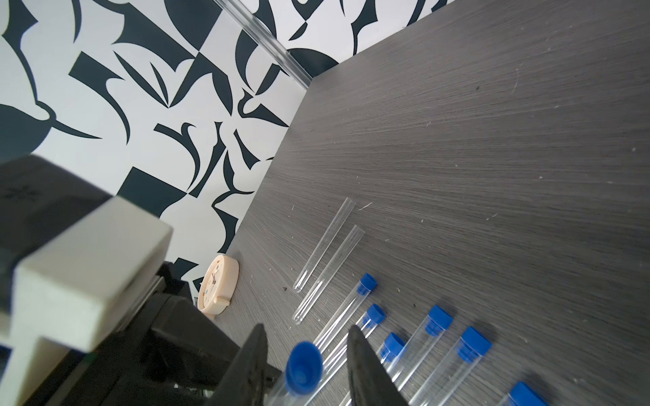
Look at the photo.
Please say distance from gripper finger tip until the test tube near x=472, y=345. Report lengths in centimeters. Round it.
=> roughly 14 cm
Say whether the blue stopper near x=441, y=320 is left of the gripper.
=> nope
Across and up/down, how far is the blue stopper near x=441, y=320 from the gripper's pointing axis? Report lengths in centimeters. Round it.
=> 10 cm to the right, 7 cm down
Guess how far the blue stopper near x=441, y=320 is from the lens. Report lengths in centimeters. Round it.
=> roughly 18 cm
